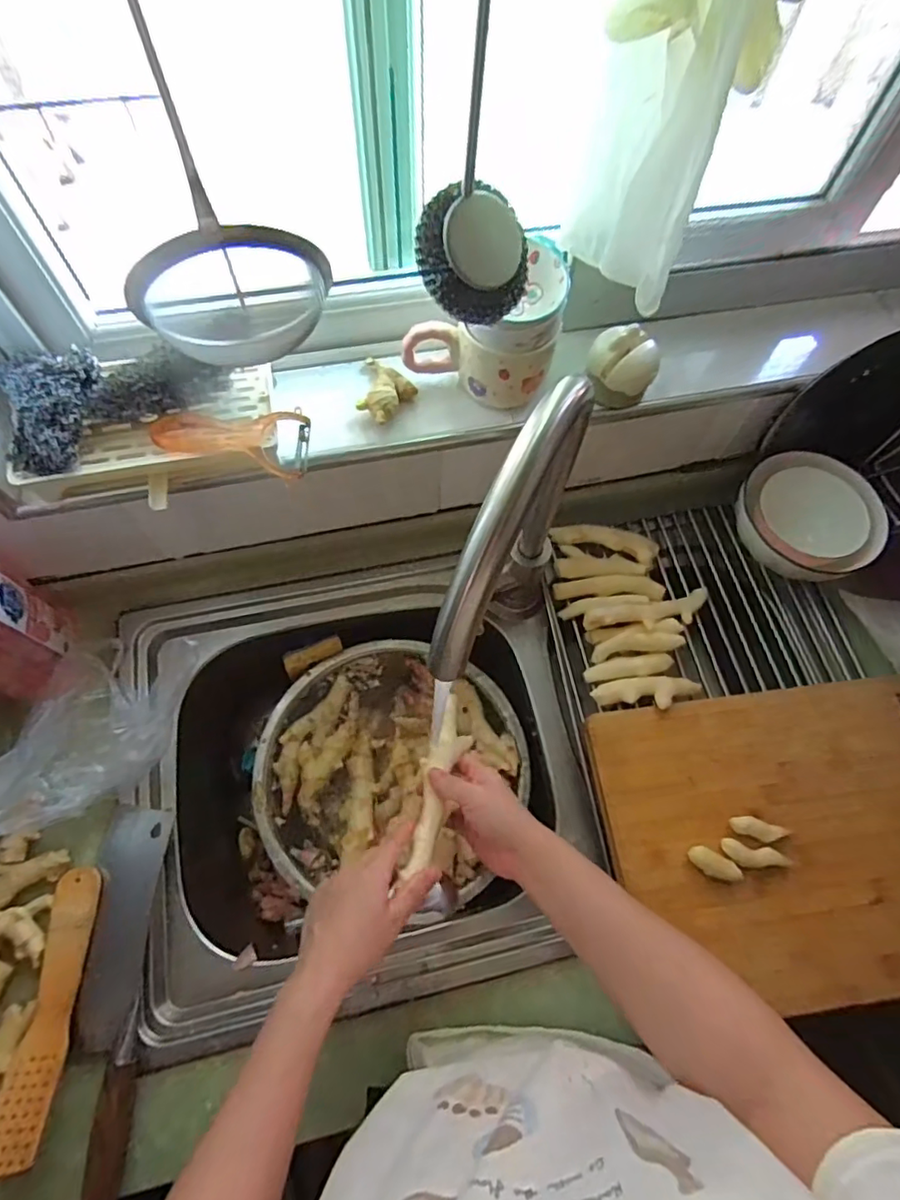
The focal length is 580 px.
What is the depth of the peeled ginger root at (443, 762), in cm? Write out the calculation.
Endpoints: (456, 700), (399, 878)
Physical span ≈ 16.9 cm
Apparent span = √((456 - 399)² + (878 - 700)²) = 187 px
Depth = focal length · physical span / apparent span = 580 · 16.9 / 187 = 52.4 cm
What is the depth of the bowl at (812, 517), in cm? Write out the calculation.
Endpoints: (735, 516), (889, 517)
Physical span ≈ 16.7 cm
Apparent span = √((889 - 735)² + (517 - 516)²) = 154 px
Depth = focal length · physical span / apparent span = 580 · 16.7 / 154 = 62.9 cm
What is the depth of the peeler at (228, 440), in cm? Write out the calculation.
Endpoints: (152, 442), (308, 442)
Physical span ≈ 13.4 cm
Apparent span = 308 - 152 = 156 px
Depth = focal length · physical span / apparent span = 580 · 13.4 / 156 = 49.8 cm
